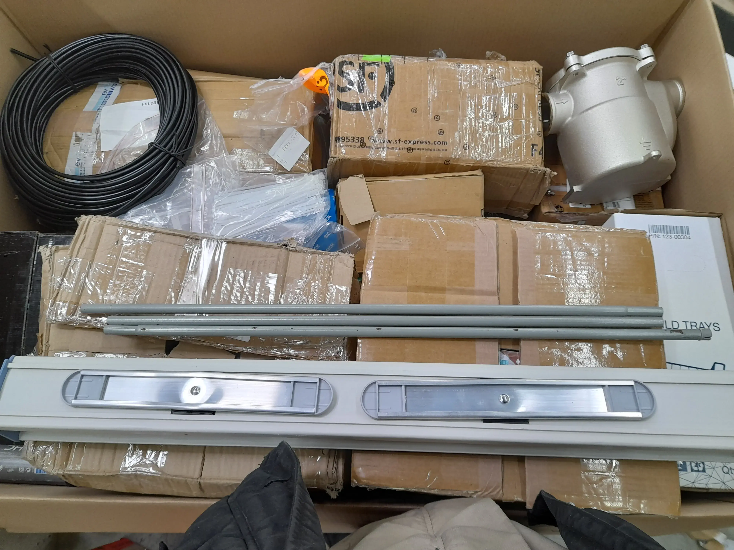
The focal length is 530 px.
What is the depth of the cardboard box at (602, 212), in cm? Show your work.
Edges: (534, 208), (663, 207)
Actual span: about 25.2 cm
Apparent span = sqrt((663 - 534)^2 + (208 - 207)^2) = 129 px
Depth = focal length * actual span / apparent span = 530 * 25.2 / 129 = 103.5 cm
